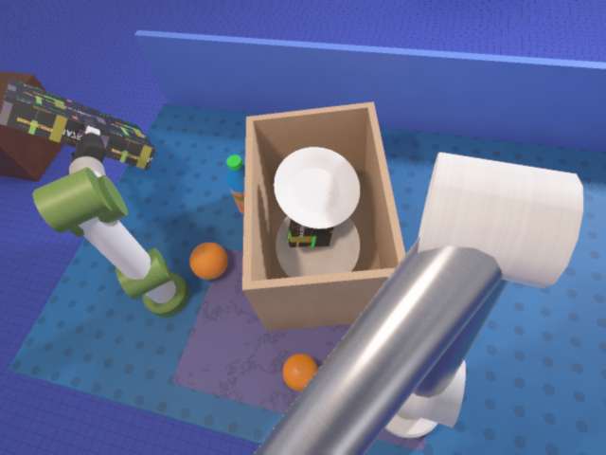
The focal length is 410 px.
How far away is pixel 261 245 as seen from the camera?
0.78 m

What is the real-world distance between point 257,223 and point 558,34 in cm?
239.2

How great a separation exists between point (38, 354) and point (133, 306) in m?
0.21

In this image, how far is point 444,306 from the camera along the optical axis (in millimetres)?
310

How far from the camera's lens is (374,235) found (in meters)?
0.91

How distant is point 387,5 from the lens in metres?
2.58

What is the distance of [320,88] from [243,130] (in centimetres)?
23.8

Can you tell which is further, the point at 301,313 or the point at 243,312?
the point at 243,312

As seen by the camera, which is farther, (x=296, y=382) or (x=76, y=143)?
(x=76, y=143)

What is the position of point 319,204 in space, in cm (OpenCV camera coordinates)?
(3.2, -4.5, 79.2)

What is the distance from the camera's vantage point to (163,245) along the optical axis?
95.7cm

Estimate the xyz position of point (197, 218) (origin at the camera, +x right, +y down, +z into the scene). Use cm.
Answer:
(-25.6, -2.2, 98.7)

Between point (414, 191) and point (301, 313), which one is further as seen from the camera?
point (414, 191)

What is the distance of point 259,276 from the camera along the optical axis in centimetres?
73.0

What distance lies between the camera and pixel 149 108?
2.30m

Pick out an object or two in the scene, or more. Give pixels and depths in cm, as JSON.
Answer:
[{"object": "plate", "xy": [316, 188], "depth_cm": 80.0}, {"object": "box", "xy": [70, 123], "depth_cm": 79.5}]

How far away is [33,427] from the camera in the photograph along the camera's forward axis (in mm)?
1477

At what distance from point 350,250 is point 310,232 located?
0.315ft
